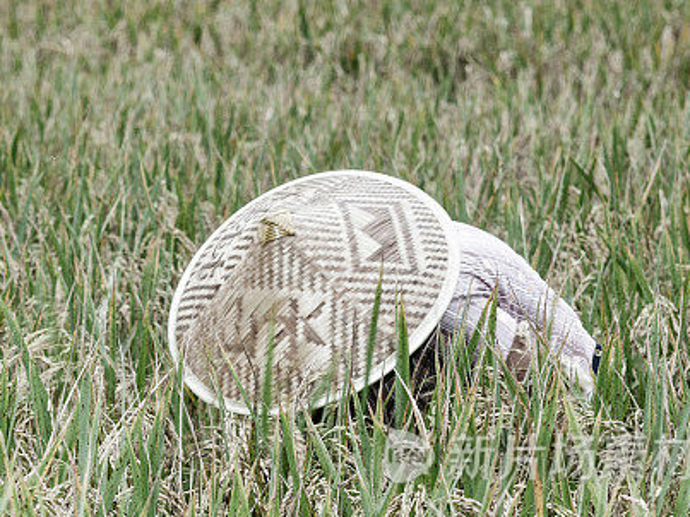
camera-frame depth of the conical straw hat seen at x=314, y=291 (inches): 128.6
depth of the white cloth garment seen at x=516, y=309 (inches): 130.8
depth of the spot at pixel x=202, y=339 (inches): 130.8
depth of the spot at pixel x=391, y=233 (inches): 129.0
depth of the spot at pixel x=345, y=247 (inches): 129.8
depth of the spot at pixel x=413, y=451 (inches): 115.0
